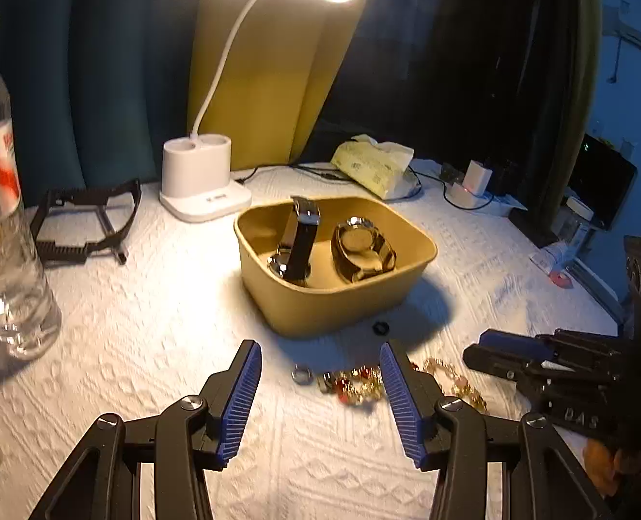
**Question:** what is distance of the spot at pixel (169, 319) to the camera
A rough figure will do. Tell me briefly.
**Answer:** Maybe 20 centimetres.

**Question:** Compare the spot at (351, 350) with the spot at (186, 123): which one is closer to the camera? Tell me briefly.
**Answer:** The spot at (351, 350), I think.

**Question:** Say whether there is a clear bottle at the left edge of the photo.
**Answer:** Yes, a clear bottle is partly visible at the left edge.

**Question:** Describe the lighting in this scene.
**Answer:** Bright lamp light with darker surroundings.

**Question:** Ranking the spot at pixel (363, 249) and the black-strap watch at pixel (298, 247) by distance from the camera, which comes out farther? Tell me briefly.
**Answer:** The more distant is the spot at pixel (363, 249).

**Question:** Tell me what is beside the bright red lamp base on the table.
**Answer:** The lamp base is white, not red, and the tan container and a tissue pack are near it.

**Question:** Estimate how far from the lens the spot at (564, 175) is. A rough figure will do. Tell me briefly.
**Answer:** Estimated at 75 centimetres.

